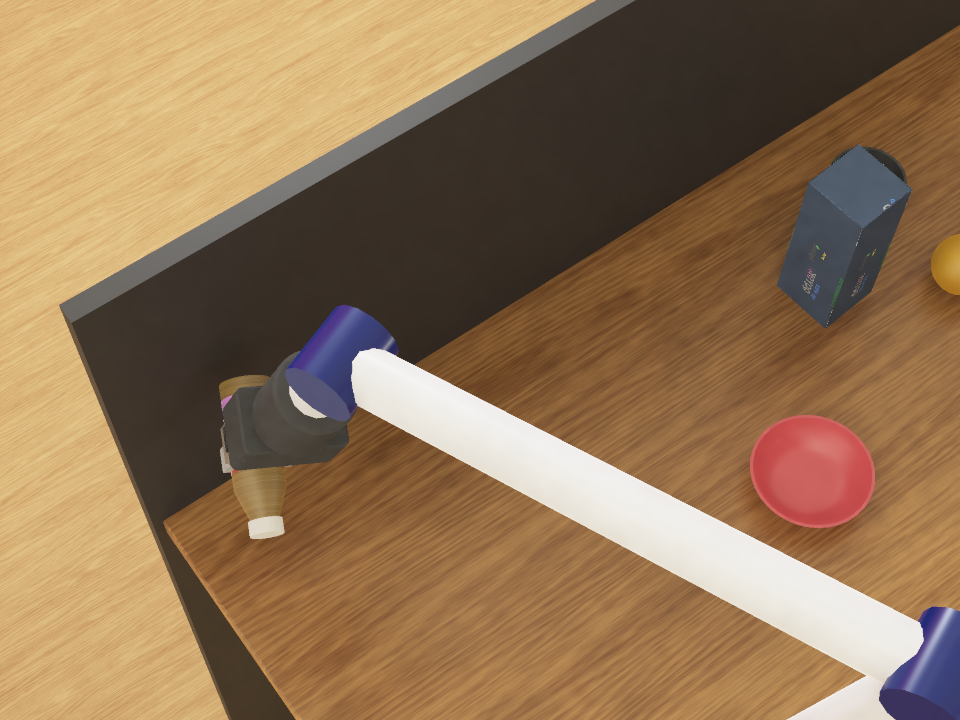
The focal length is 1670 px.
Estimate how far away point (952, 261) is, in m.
1.73
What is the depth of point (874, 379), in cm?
172.1
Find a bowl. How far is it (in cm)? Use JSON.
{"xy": [812, 471], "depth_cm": 166.5}
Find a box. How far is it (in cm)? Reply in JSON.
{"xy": [842, 235], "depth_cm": 161.9}
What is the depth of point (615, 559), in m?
1.62
